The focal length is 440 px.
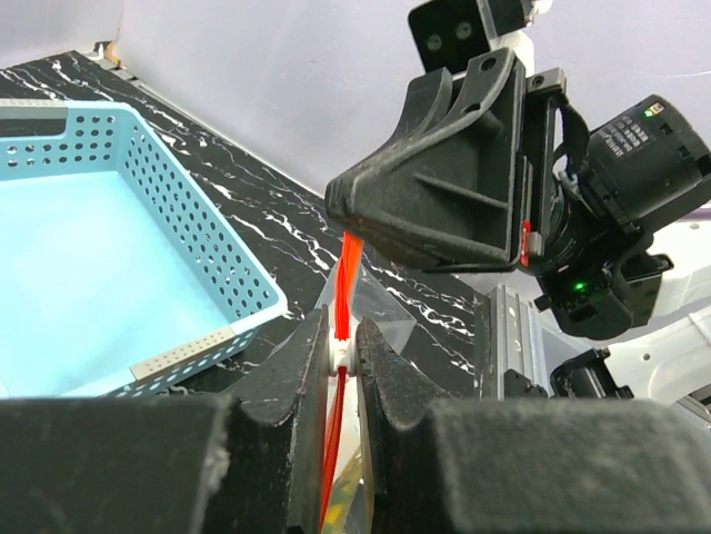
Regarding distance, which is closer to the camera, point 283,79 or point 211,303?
point 211,303

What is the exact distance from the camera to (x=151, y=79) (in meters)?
0.710

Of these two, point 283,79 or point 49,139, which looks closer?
point 49,139

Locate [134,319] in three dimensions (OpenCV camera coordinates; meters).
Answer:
(-0.191, 0.045, 0.390)

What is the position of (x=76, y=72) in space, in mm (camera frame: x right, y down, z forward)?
(-372, -269, 589)

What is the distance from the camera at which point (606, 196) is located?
23.8 cm

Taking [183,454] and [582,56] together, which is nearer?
[183,454]

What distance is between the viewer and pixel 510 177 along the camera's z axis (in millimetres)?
183

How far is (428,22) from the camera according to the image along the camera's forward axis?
0.243m

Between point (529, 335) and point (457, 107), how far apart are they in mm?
588

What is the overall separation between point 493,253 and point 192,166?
1.625 feet

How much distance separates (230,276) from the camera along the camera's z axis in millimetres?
419

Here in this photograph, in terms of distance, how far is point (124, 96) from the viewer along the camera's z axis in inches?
23.89

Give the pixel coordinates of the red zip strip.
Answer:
[350, 279]

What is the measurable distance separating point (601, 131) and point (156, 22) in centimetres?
67.4

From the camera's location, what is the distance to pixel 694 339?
0.394 meters

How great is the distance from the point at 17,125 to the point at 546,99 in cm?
45.9

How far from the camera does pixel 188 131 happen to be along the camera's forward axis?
2.045 feet
